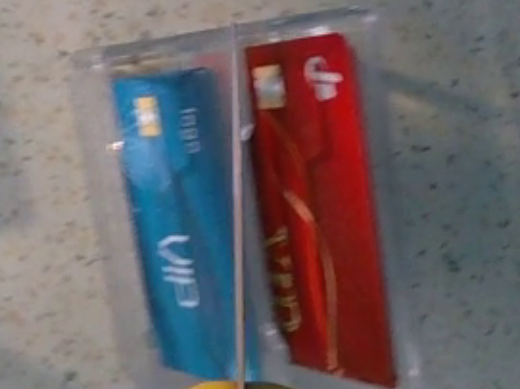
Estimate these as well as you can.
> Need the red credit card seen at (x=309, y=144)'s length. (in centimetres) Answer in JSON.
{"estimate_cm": 8.6}
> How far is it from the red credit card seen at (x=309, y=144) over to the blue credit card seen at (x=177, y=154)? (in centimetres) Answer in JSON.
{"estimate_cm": 3.6}
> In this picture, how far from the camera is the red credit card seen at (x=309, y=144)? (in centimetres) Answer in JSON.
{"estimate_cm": 18.6}
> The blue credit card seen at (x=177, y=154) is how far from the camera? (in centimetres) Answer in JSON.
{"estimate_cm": 20.0}
